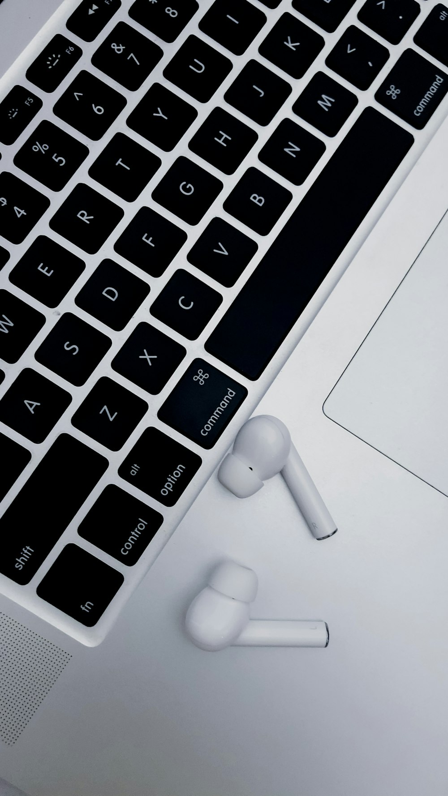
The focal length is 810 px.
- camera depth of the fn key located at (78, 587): 21.2cm
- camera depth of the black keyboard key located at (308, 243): 23.0cm
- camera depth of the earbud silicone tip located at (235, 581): 21.4cm
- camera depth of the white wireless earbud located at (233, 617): 21.2cm
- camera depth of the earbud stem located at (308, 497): 22.3cm
